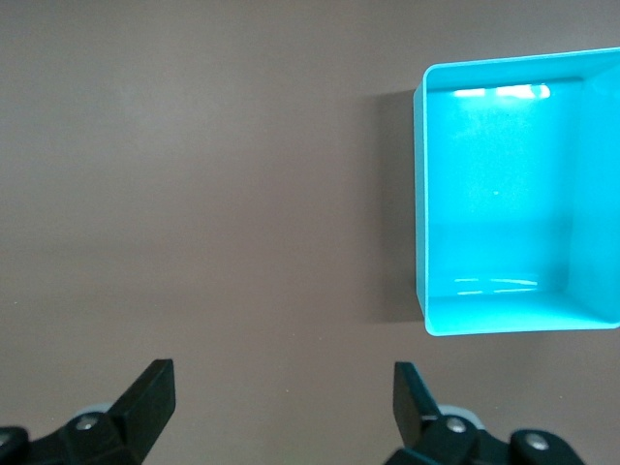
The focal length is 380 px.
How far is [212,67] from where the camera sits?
0.512 m

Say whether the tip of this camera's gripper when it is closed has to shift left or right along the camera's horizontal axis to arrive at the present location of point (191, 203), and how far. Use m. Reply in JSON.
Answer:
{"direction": "left", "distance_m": 0.169}

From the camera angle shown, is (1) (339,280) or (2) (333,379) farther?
(2) (333,379)

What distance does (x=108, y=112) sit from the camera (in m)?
0.534

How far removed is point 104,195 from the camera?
1.841 feet

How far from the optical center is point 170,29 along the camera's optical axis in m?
0.505

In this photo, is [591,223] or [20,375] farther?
[20,375]

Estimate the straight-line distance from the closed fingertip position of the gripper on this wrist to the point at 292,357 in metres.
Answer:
0.460

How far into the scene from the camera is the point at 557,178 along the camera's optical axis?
0.513 metres

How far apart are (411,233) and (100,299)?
1.640 feet

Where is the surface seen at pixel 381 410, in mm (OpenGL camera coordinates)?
(113, -290, -613)

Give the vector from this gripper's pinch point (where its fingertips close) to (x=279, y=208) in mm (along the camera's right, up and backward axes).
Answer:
(-37, 97, -386)

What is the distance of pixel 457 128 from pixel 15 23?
24.60 inches

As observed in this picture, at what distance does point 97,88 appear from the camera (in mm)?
527

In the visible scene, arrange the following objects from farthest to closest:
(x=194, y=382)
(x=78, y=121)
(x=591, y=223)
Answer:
(x=194, y=382), (x=78, y=121), (x=591, y=223)

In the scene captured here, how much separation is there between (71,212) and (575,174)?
73.6 centimetres

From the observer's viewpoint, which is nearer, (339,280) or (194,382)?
(339,280)

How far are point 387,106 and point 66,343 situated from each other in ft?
2.085

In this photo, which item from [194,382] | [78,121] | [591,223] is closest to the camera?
[591,223]

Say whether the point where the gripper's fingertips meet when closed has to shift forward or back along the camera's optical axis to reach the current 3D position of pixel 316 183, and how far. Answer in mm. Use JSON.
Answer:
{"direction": "forward", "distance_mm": 375}

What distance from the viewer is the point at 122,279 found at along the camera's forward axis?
589 millimetres

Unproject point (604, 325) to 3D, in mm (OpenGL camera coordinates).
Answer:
(357, -111, -453)

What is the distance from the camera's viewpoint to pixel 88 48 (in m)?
0.516

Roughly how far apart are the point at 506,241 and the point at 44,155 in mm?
691

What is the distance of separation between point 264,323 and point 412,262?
0.246m

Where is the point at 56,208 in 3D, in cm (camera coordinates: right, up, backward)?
(-39.3, 3.9, -57.0)

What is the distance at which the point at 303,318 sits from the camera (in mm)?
585
